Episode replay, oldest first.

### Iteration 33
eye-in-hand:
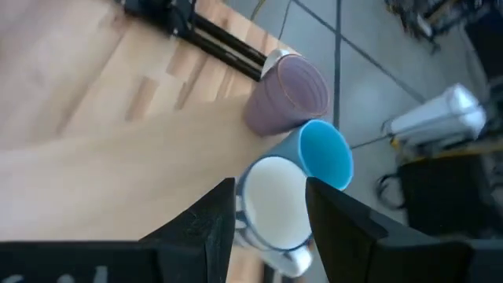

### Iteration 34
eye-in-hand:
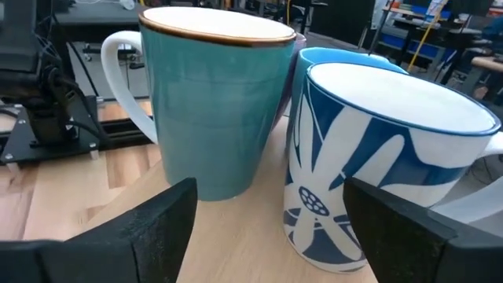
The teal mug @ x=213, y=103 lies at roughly 14.8 cm from the camera.
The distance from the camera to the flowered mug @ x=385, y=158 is 10.0 cm.
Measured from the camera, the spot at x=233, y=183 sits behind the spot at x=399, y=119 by 9.5 cm.
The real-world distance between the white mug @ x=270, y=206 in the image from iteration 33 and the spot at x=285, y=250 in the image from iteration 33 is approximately 3.8 cm.
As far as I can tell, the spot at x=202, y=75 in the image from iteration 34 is 13.9 cm from the camera.
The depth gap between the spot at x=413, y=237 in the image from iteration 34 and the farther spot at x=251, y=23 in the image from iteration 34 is 10.1 cm.
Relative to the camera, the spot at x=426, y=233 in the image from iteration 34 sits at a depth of 6.3 cm.
